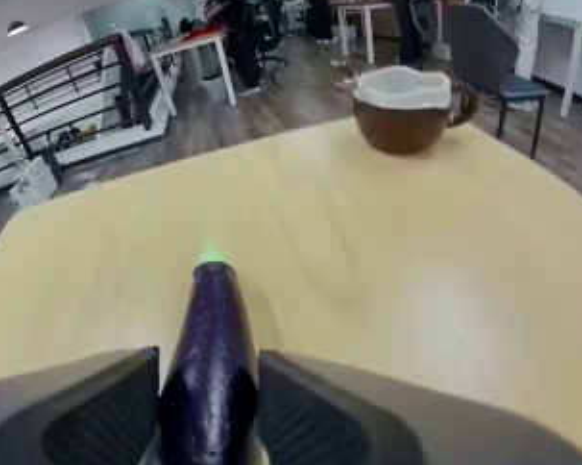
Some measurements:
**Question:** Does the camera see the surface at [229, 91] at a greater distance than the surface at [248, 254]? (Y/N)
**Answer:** Y

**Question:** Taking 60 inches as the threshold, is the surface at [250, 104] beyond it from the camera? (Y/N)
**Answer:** Y

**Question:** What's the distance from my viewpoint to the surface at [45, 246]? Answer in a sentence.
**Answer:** It's 8.8 inches away.

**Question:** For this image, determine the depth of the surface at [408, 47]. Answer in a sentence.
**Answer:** I'd say 124.8 inches.

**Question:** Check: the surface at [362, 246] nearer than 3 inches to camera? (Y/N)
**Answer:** N

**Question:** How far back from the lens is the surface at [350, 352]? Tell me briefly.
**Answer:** Looks like 6.3 inches.

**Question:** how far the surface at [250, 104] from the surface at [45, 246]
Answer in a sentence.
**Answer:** It comes to 108.6 inches.

